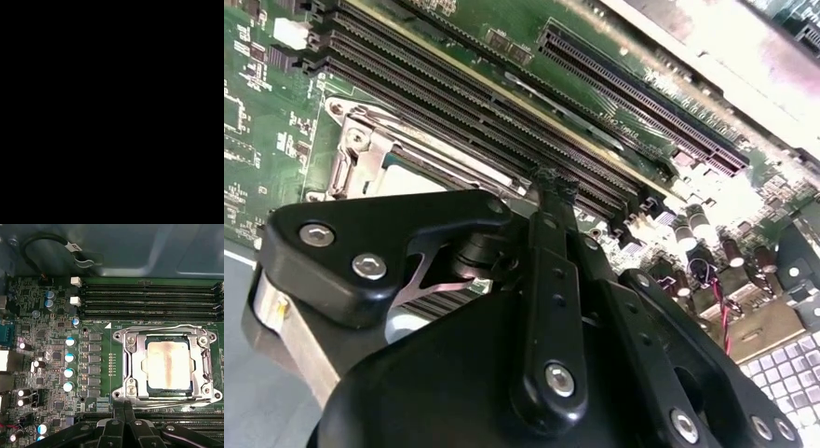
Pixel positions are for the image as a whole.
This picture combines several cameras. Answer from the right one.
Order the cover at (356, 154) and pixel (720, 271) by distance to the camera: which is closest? Going with the cover at (356, 154).
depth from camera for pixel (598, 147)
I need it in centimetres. 13.9 centimetres.
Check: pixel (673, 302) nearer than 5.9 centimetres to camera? No.
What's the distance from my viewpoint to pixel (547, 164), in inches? 6.0 inches or so.
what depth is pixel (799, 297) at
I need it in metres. That's 0.156 metres.
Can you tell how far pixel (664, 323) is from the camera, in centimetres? The camera is 10.3 centimetres from pixel (664, 323).
